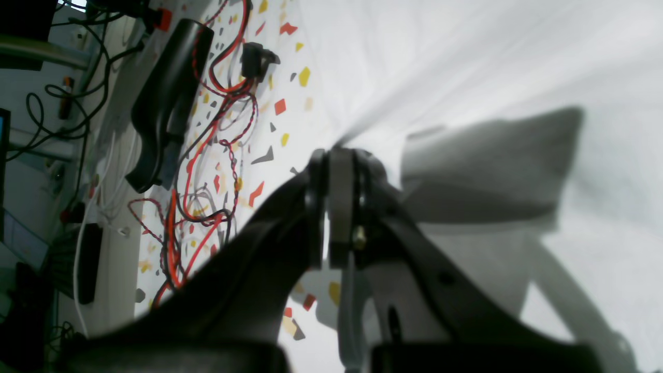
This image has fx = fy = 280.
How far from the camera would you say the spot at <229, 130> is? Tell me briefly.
Close to 8.9 inches.
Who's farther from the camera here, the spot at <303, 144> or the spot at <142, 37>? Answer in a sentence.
The spot at <142, 37> sits farther back.
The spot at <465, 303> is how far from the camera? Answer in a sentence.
The depth is 2.2 inches.
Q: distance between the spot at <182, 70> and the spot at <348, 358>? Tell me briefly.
Approximately 11.3 inches.
